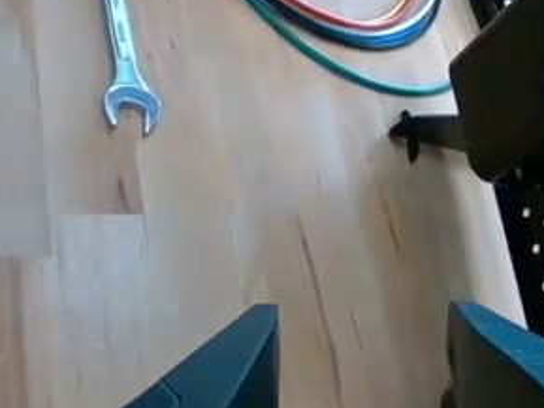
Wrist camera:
Compare the depth of the surface at (x=249, y=76) and the surface at (x=245, y=241). Which is farther?
the surface at (x=249, y=76)

What depth would a depth sensor at the camera report for the surface at (x=12, y=358)? Answer in centimeters.
24.8 centimetres

what depth is the surface at (x=356, y=168) at
Answer in centimeters.
38.2 centimetres

How much further from the camera does the surface at (x=343, y=32) appear to be than the surface at (x=6, y=8)? Answer in centimeters.
10.6 centimetres

